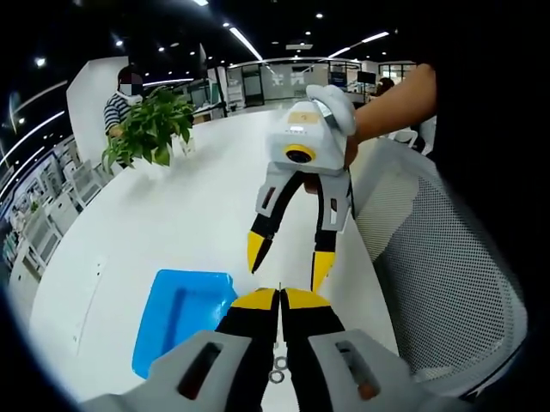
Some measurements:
What depth does the camera see the surface at (x=355, y=126) at?
Answer:
approximately 14 cm
How far off is the surface at (x=278, y=344) from the surface at (x=369, y=87)?
Answer:
approximately 577 cm
From the camera, how far is the surface at (x=365, y=135)?
Answer:
approximately 23 cm
